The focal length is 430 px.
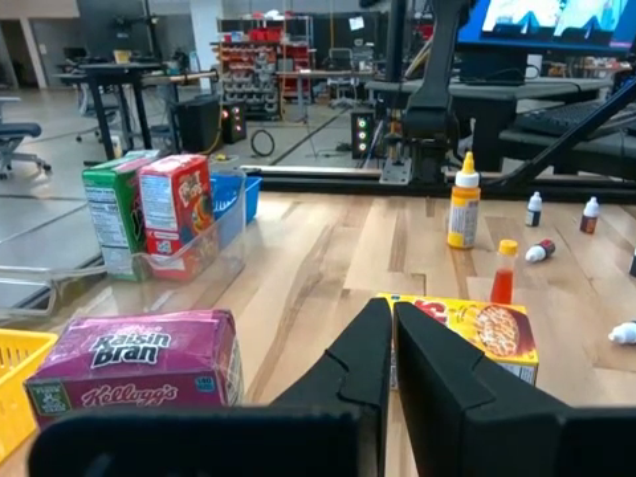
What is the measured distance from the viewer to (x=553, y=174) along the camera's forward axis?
73.0cm

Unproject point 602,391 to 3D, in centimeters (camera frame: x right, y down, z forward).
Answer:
(23.0, 12.4, 32.6)

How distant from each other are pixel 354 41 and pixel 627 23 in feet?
10.927

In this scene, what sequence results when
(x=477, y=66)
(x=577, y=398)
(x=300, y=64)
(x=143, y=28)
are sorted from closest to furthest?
(x=577, y=398), (x=477, y=66), (x=143, y=28), (x=300, y=64)

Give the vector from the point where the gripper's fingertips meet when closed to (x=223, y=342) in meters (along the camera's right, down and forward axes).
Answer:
(-0.061, 0.026, 0.086)

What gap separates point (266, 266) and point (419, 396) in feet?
1.537

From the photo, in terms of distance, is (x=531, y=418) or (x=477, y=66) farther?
(x=477, y=66)

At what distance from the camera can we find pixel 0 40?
4051mm

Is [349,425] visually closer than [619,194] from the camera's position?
Yes

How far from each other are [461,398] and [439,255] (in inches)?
19.77

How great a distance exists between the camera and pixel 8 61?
4119 millimetres

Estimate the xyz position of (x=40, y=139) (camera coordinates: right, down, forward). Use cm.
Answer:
(-232.4, -83.0, 378.6)

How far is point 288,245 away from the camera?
58.6cm

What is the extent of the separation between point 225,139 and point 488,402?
12.702 ft

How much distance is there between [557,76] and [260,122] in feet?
10.592

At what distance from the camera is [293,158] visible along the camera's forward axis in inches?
120.57

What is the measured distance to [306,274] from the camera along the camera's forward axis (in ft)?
1.700

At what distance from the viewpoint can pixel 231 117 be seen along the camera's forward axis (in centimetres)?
371.4

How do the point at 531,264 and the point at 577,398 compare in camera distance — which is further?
the point at 531,264

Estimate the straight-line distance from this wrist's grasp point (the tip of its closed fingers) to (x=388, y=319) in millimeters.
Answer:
17

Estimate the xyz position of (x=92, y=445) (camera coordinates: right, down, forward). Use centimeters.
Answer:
(-1.9, 1.7, 3.7)

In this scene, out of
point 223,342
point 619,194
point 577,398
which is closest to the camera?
point 223,342

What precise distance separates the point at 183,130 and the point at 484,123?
3.026 meters

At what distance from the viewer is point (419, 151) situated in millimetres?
709

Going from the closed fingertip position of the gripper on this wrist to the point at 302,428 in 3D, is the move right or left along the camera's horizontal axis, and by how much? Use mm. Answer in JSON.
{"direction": "left", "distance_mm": 20}

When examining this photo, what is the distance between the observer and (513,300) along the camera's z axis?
17.60 inches

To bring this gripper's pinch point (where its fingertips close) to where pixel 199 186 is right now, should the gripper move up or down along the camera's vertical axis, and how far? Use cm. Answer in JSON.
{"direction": "up", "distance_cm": 7.9}
